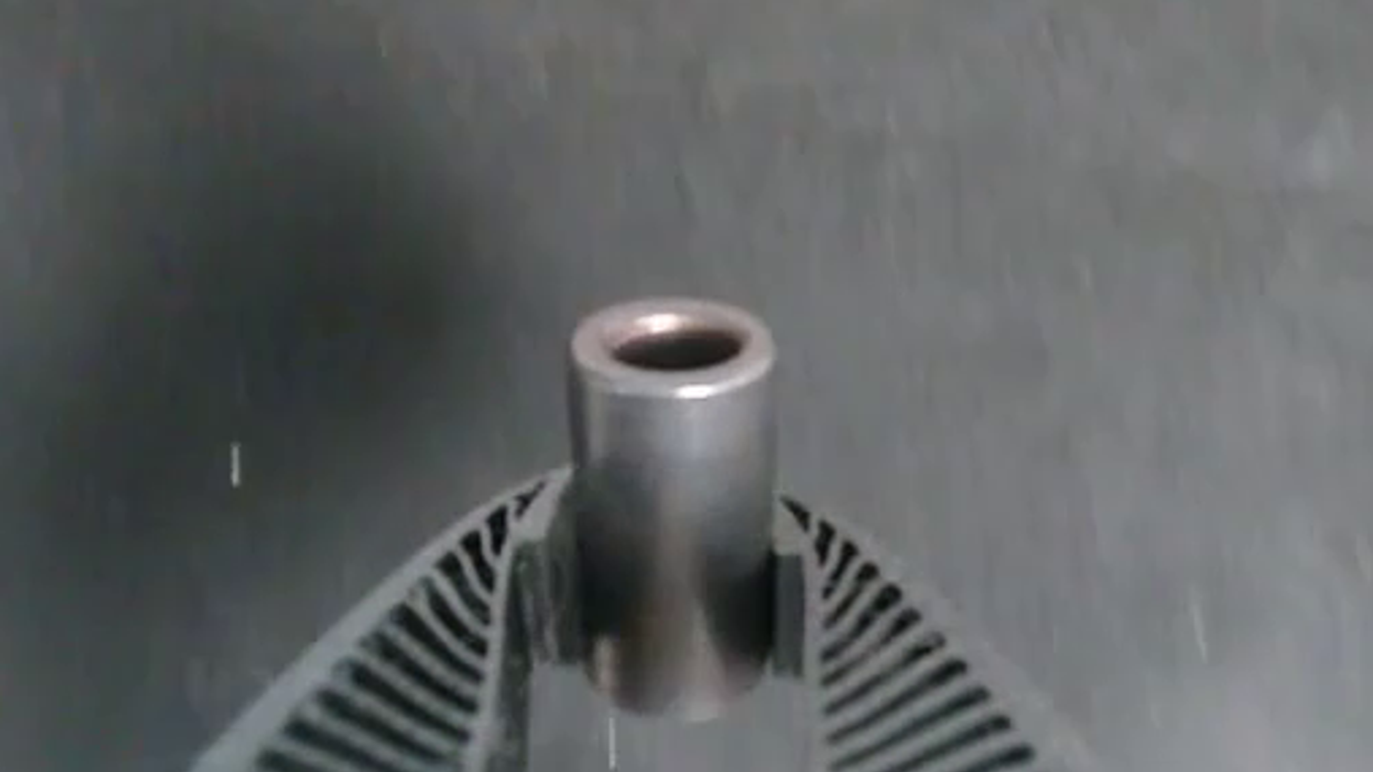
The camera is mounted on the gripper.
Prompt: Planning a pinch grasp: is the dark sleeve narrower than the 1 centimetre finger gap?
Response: no

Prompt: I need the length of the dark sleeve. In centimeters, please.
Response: 4.2

